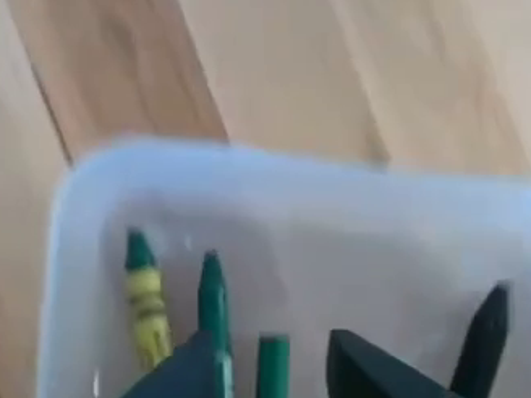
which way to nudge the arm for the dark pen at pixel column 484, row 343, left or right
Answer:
right
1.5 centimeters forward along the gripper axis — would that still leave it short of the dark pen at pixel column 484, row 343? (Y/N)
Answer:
Y
